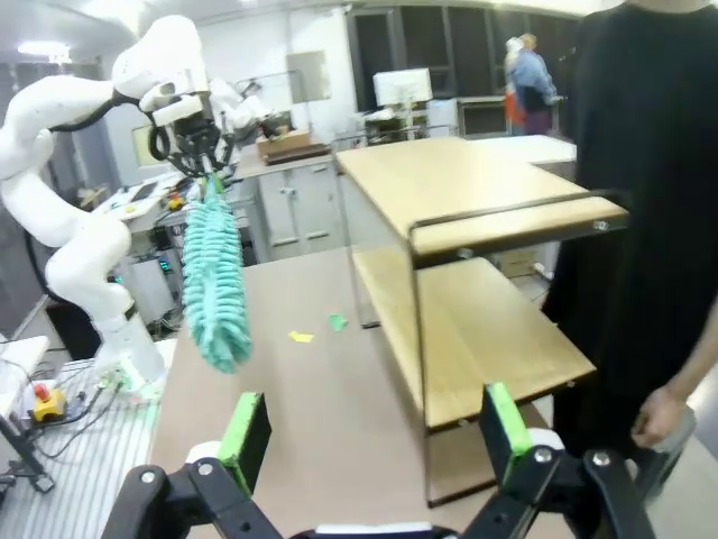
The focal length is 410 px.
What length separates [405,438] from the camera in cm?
54.0

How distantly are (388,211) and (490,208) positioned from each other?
8.9 centimetres

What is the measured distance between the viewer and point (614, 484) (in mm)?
74

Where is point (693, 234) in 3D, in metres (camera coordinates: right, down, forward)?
(0.442, -0.062, 0.396)

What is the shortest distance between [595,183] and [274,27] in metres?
6.074

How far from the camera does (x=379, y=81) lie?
5194 mm

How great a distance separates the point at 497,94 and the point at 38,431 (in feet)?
24.715

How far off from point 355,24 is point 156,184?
4458mm

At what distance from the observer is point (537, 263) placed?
2.561 m

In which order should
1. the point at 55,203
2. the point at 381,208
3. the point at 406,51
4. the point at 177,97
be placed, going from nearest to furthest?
1. the point at 381,208
2. the point at 177,97
3. the point at 55,203
4. the point at 406,51

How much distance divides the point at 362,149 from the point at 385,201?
11.00 inches

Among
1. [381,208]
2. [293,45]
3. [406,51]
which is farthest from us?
[406,51]

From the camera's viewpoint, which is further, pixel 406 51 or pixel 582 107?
pixel 406 51

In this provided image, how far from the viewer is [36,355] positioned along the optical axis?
2.865ft

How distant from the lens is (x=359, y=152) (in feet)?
1.968

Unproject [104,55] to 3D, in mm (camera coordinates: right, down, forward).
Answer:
(-3349, -2981, 3970)

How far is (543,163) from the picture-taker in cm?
176.0

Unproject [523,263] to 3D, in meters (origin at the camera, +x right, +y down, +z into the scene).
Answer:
(1.091, -0.119, 2.517)

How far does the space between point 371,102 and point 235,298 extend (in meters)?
6.322

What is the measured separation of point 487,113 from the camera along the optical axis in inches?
248.83

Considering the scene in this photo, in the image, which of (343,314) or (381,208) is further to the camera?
(343,314)

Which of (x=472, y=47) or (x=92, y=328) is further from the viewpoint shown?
(x=472, y=47)

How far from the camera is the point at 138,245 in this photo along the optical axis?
2.430 metres
